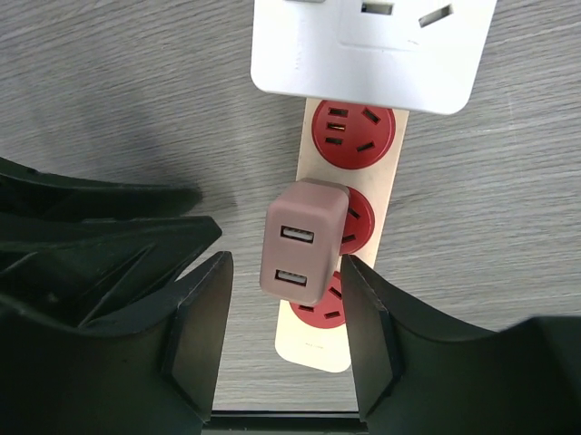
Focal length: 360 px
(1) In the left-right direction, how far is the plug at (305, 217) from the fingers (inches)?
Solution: right 0.3
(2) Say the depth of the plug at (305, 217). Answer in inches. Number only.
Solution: 5.2
